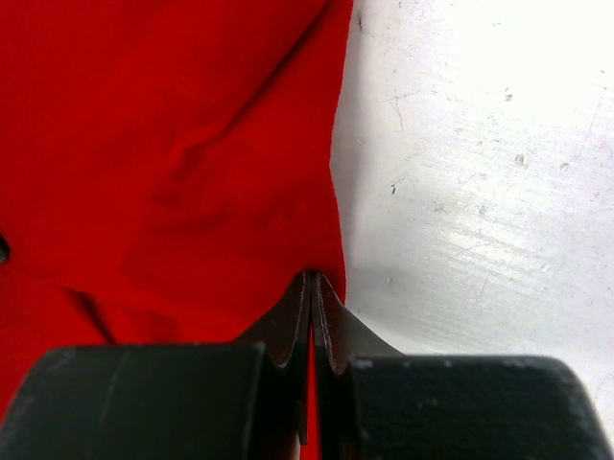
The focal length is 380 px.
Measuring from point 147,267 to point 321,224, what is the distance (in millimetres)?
75

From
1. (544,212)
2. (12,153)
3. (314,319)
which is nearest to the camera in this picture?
(314,319)

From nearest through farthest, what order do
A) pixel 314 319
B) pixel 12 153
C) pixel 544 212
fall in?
pixel 314 319 < pixel 544 212 < pixel 12 153

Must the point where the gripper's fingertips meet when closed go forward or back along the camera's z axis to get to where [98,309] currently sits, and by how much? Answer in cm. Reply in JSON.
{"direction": "forward", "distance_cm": 2.9}

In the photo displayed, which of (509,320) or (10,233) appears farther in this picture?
(10,233)

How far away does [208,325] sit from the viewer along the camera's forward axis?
0.530ft

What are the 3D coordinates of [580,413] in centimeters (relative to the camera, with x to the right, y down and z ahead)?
(2.2, 1.5, 3.1)

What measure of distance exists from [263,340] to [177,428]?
0.172 feet

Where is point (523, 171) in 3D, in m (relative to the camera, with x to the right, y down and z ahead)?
(0.067, -0.021, 0.121)

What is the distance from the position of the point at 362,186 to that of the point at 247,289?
0.061 m

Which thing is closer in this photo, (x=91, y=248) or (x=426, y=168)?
(x=426, y=168)

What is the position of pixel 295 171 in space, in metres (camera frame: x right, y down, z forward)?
(-0.006, -0.022, 0.129)

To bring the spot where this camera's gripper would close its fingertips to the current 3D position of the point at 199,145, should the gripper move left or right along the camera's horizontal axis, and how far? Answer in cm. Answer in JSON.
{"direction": "left", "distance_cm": 3.9}

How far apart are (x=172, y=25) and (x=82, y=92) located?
0.045m

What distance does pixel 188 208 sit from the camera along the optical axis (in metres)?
0.142

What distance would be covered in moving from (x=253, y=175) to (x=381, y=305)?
71 millimetres

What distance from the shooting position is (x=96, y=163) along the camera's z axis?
14.3 centimetres

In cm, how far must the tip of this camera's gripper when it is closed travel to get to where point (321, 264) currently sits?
0.9

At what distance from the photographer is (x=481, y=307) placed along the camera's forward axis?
143 millimetres

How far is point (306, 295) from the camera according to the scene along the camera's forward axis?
117mm

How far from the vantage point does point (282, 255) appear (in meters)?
0.144

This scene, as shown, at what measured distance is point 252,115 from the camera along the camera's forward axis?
0.126m

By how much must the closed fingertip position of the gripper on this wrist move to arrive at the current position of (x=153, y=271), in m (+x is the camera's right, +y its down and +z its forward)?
(-0.065, -0.003, 0.004)

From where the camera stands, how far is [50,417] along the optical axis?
0.099ft

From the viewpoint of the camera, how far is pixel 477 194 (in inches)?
4.97

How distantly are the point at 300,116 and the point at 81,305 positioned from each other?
0.141 m

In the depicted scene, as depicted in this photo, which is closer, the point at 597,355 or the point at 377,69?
the point at 377,69
